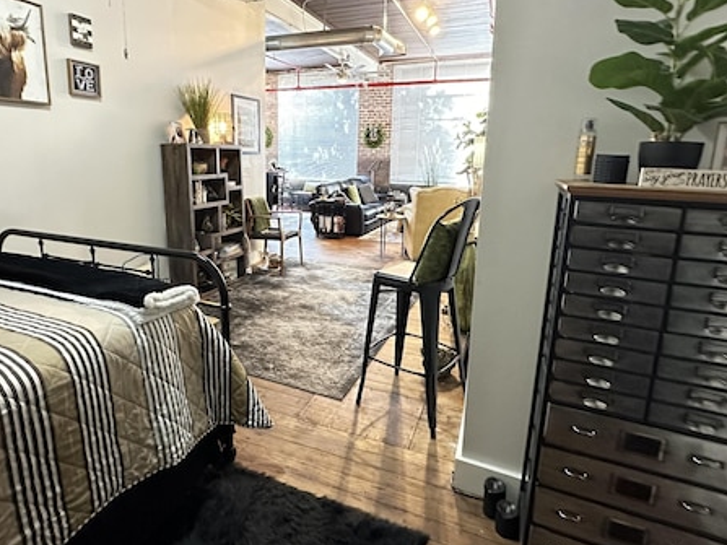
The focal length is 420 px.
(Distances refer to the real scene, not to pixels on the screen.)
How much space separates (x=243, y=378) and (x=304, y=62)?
23.8 feet

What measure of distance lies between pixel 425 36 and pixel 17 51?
5.52 metres

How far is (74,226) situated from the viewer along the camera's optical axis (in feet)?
8.59

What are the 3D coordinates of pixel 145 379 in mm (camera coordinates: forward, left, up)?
(1263, 671, -320)

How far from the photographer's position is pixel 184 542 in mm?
1439

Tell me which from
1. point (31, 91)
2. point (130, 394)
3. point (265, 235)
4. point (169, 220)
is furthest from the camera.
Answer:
point (265, 235)

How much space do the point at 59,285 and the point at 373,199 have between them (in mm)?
6598

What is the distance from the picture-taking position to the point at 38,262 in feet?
5.61

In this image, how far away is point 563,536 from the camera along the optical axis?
139cm

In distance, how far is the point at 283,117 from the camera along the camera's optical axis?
9306 millimetres

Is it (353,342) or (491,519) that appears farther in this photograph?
(353,342)

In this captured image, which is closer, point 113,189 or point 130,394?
point 130,394

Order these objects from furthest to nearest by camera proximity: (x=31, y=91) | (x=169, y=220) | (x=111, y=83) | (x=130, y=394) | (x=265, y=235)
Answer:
(x=265, y=235) → (x=169, y=220) → (x=111, y=83) → (x=31, y=91) → (x=130, y=394)

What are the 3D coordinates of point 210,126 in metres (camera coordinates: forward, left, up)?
(3.55, 1.39, 1.33)

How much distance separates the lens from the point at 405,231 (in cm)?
545

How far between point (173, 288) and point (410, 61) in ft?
25.3

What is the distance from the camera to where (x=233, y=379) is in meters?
1.61

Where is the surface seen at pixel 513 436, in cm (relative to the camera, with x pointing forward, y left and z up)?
(170, -53, -59)

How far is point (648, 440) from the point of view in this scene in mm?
1243

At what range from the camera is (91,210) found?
2.73m

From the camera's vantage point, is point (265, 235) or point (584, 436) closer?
point (584, 436)

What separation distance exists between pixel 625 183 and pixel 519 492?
3.83 ft

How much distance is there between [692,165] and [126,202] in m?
3.22
